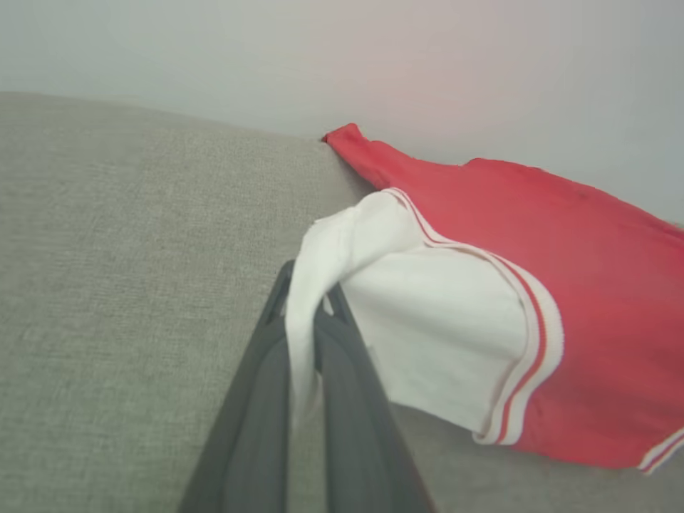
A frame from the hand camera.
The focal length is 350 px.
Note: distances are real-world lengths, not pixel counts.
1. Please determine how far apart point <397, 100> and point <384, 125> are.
~3.9 cm.
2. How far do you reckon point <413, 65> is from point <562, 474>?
~45.1 cm.
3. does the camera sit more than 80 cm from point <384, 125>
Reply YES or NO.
NO.
